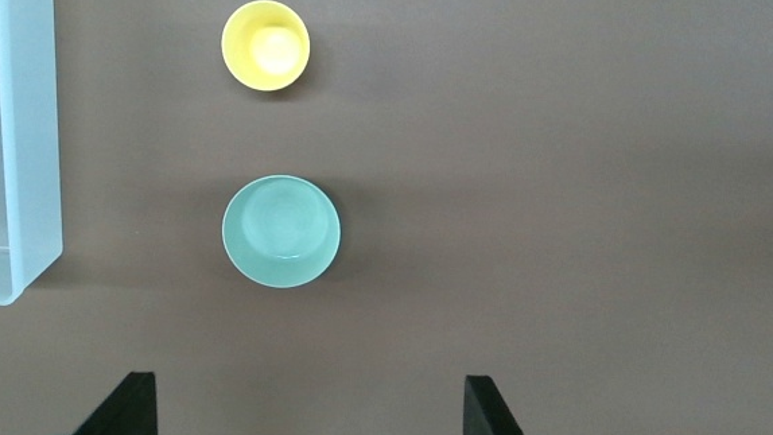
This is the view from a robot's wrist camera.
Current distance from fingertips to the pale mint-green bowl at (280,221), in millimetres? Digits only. 420
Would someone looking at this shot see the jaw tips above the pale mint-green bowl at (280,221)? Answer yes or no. no
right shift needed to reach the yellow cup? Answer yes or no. no
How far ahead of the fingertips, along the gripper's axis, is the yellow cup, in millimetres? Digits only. 383
